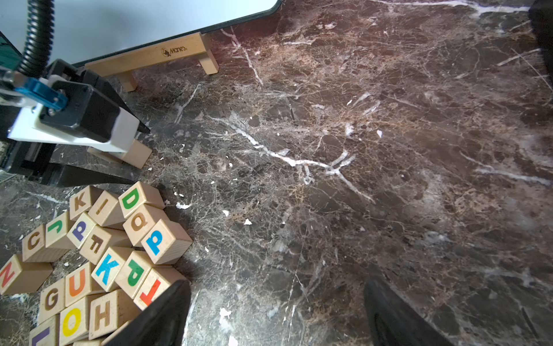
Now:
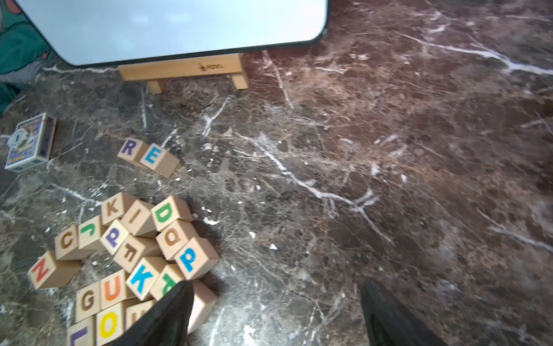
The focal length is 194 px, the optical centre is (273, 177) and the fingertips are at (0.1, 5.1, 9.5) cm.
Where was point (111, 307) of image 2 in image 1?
[75, 303]
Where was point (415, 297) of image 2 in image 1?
[402, 254]
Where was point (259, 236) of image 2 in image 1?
[233, 213]
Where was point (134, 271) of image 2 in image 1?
[99, 262]
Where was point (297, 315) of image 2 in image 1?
[275, 290]
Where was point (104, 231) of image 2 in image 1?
[71, 226]
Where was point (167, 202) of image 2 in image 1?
[134, 188]
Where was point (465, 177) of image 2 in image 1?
[444, 123]
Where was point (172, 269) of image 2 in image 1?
[138, 255]
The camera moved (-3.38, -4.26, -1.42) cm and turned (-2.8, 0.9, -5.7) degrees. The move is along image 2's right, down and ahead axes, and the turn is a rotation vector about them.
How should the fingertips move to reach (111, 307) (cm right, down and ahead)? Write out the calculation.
Same point in image 1: (75, 303)
Lens distortion: small
With the camera's turn undone = (75, 303) rotated by (2.8, -0.9, 5.7) degrees = (63, 272)
Shift in x = 63 - 111 = -48 px
Pixels from centre = 63 - 273 = -210 px
Depth = (focal length · move right - pixels from centre · move ahead) / shift = (194 · (-3.38) - (-210) · (-1.42)) / (-48) = (-655.72 - 298.2) / (-48) = -953.92 / (-48) = 19.9 cm
Right of the camera ≈ -16.7 cm
Down from the camera ≈ 12.4 cm
Offset = (right, down, depth) - fingertips = (-16.7, 12.4, 19.9) - (0.1, 5.1, 9.5) = (-16.8, 7.3, 10.4) cm
Between the fingers? no
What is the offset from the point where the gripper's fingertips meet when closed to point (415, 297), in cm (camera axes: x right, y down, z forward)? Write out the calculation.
Same point in image 1: (402, 254)
Lens distortion: small, but non-square pixels can throw off triangulation
Depth ≈ 18.2 cm
Right of the camera ≈ 13.4 cm
Down from the camera ≈ 10.5 cm
Offset = (right, down, depth) - fingertips = (13.4, 10.5, 18.2) - (0.1, 5.1, 9.5) = (13.3, 5.4, 8.7) cm
Between the fingers? no
